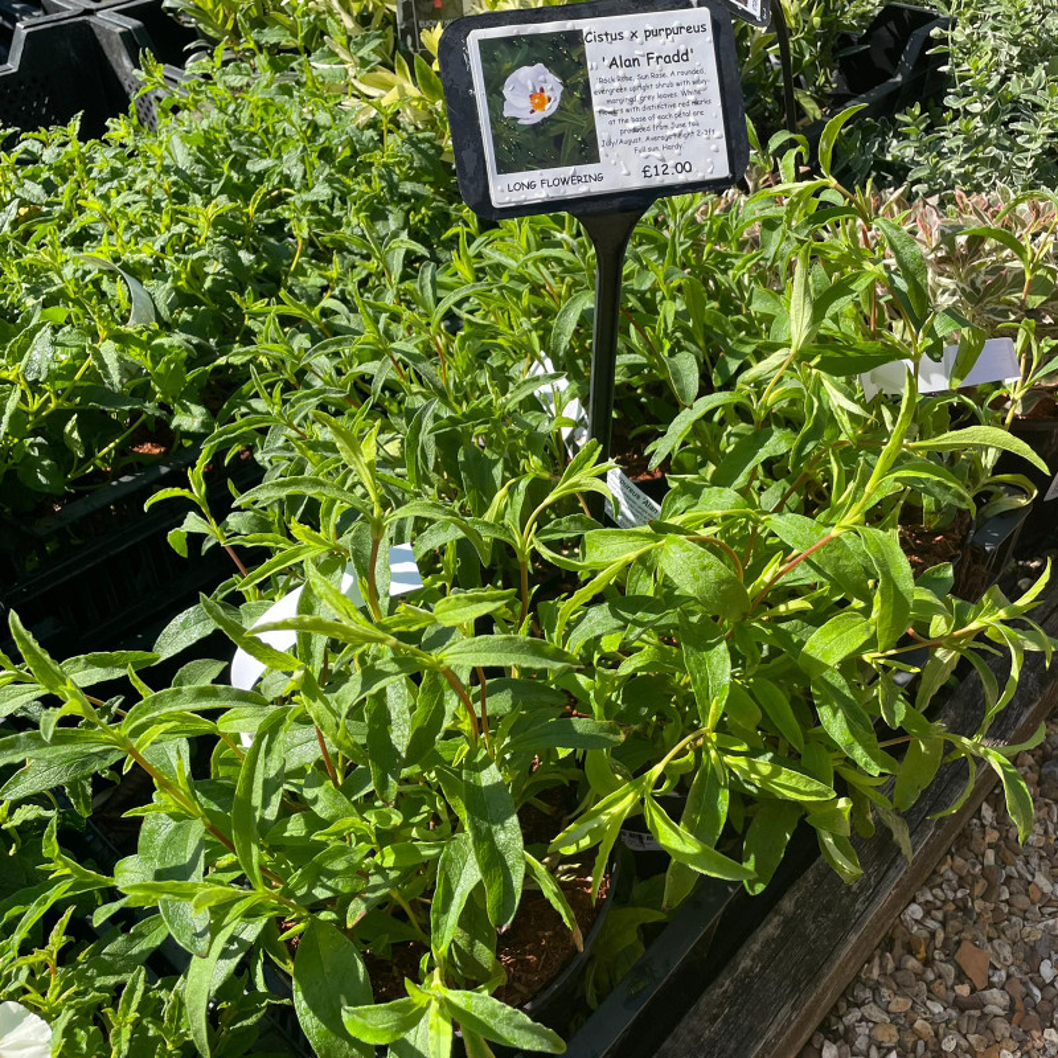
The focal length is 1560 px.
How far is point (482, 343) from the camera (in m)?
0.827
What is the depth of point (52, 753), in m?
0.566
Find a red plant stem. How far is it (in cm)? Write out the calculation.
Position in the image: (788, 569)
Endpoints: (746, 614), (832, 533)
Span in the image = √((832 − 746)² + (614 − 533)²) = 118 px
Physical span ≈ 4.8 cm
Distance = focal length × physical span ÷ span in the image = 1560 × 4.8 ÷ 118 = 63.5 cm
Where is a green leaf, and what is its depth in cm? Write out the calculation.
Position in the image: (258, 794)
Endpoints: (250, 882), (274, 712)
Span in the image = √((274 − 250)² + (882 − 712)²) = 172 px
Physical span ≈ 6.0 cm
Distance = focal length × physical span ÷ span in the image = 1560 × 6.0 ÷ 172 = 54.4 cm
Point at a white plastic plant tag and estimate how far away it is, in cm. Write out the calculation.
Position in the image: (290, 610)
Endpoints: (232, 668), (414, 557)
Span in the image = √((414 − 232)² + (668 − 557)²) = 213 px
Physical span ≈ 8.8 cm
Distance = focal length × physical span ÷ span in the image = 1560 × 8.8 ÷ 213 = 64.5 cm
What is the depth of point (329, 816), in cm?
60.1
